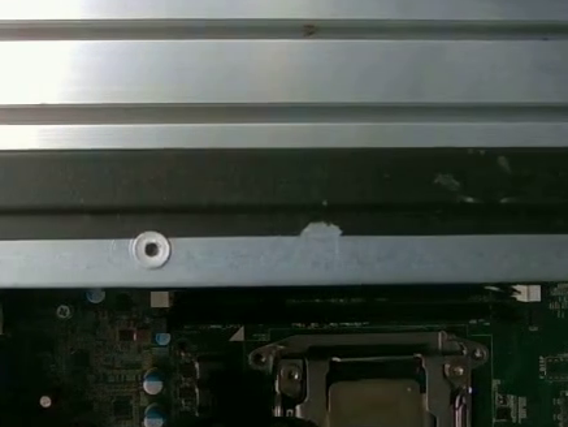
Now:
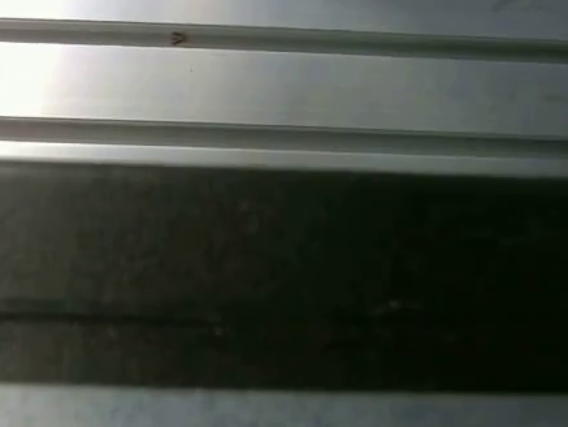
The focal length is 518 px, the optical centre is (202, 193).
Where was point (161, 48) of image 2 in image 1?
[295, 40]
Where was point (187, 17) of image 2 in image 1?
[321, 12]
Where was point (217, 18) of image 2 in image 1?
[345, 13]
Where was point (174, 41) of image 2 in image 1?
[307, 32]
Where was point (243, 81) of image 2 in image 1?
[369, 66]
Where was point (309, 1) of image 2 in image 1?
out of view
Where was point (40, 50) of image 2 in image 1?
[200, 44]
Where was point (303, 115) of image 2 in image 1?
[420, 93]
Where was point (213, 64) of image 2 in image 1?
[344, 52]
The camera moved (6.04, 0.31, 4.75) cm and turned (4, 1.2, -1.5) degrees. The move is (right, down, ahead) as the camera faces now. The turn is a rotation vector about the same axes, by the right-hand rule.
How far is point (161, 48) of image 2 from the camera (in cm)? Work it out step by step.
Same point in image 1: (295, 40)
Lens distortion: small
With the camera's turn undone = (295, 40) rotated by (-4, -1.2, 1.5) degrees = (286, 81)
Shift in x = 286 − 161 = 125 px
Pixels from centre = 286 − 202 = 84 px
Depth = (focal length × move right − pixels from centre × move ahead) ÷ shift = (518 × 6.04 − 84 × 4.75) ÷ 125 = (3128.72 − 399) ÷ 125 = 2729.72 ÷ 125 = 21.8 cm
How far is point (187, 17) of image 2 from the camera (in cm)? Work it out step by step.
Same point in image 1: (321, 12)
Lens distortion: small
With the camera's turn undone = (321, 12) rotated by (-4, -1.2, 1.5) degrees = (311, 55)
Shift in x = 311 − 187 = 124 px
Pixels from centre = 311 − 202 = 109 px
Depth = (focal length × move right − pixels from centre × move ahead) ÷ shift = (518 × 6.04 − 109 × 4.75) ÷ 124 = (3128.72 − 517.75) ÷ 124 = 2610.97 ÷ 124 = 21.1 cm
